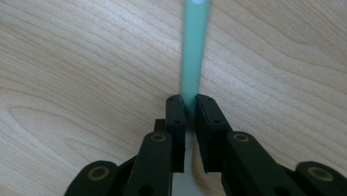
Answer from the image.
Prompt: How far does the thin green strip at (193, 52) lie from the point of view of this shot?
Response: 9.6 cm

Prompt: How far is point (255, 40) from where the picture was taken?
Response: 11.1 cm

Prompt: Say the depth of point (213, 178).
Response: 12.4 cm

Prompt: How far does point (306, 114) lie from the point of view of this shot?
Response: 11.6 cm

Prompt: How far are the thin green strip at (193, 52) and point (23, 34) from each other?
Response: 10.4 cm

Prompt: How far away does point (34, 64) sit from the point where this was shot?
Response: 10.9 cm

